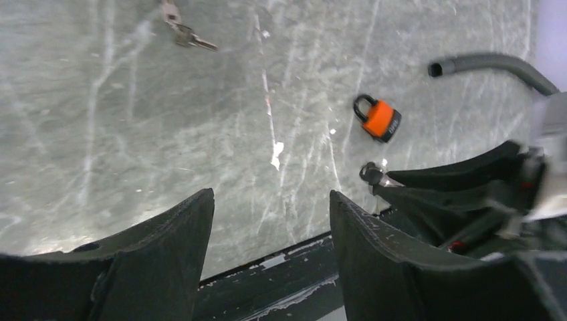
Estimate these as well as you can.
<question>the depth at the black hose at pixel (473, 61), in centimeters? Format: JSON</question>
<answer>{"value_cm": 45.3}</answer>
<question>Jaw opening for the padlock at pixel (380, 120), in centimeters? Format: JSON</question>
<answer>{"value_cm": 4.5}</answer>
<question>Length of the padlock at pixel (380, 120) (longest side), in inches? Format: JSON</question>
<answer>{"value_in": 2.8}</answer>
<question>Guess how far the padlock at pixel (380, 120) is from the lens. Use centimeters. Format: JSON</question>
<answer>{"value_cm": 38.0}</answer>
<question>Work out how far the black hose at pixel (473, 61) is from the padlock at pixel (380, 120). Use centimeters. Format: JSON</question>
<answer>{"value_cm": 21.5}</answer>
